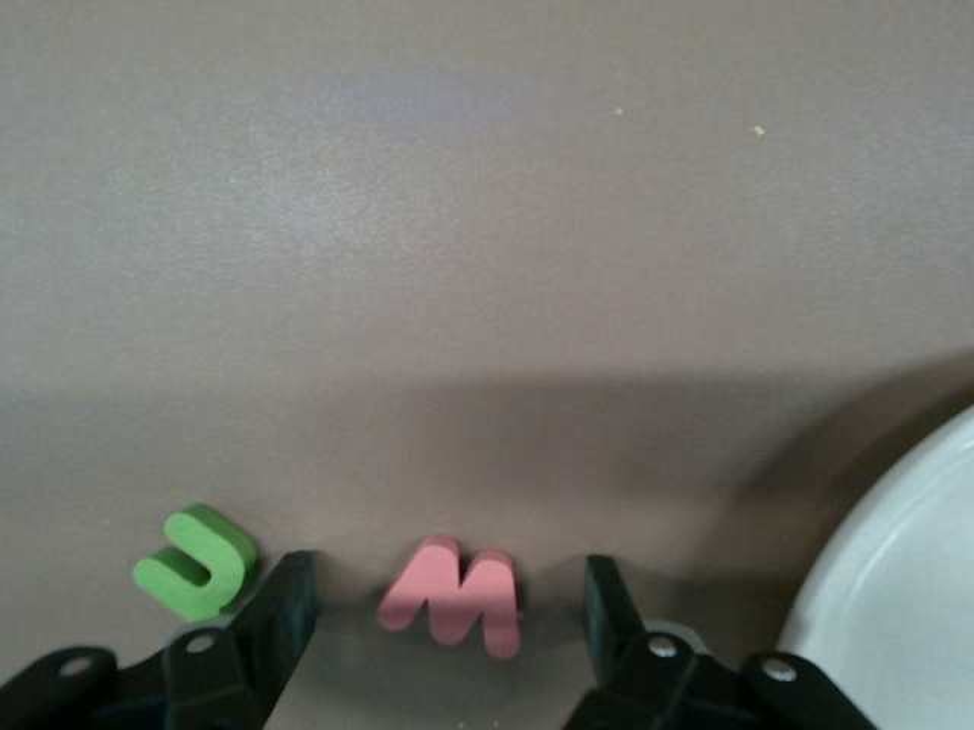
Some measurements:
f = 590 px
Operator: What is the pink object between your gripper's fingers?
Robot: It is a letter shape that looks like an M or a W.
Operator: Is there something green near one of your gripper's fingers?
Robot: Yes, there is.
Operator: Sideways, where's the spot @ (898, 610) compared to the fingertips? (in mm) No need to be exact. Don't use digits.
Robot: Right: one hundred nine millimetres
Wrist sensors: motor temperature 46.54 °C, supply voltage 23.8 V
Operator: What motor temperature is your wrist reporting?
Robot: My wrist motor temperature is 46.54 °C.
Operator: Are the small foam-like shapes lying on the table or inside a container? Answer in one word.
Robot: Table
